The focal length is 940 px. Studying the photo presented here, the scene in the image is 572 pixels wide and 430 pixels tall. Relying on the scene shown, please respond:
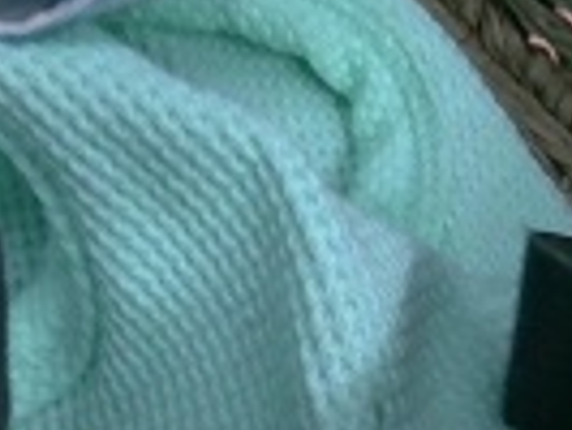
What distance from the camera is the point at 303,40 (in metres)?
0.132

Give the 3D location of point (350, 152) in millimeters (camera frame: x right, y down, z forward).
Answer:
(9, -9, 134)

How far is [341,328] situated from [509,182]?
0.047 metres

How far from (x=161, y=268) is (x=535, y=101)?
85 mm

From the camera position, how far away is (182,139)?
0.311 feet

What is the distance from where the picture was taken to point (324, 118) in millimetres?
136

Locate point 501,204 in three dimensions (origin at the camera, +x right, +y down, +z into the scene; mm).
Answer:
(28, -1, 128)

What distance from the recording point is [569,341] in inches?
3.62

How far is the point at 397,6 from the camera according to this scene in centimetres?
13.9

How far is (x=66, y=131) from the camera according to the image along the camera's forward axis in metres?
0.094

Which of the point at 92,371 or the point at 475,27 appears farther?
the point at 475,27

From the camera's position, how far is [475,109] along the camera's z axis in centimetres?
13.0

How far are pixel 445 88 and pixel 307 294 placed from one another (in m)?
0.047

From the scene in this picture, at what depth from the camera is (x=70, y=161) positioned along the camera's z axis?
0.310 feet

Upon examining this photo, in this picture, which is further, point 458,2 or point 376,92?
point 458,2

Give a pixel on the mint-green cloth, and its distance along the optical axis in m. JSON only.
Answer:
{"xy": [238, 350], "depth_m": 0.096}

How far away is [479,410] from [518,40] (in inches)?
2.94

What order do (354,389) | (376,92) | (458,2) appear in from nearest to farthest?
(354,389) → (376,92) → (458,2)
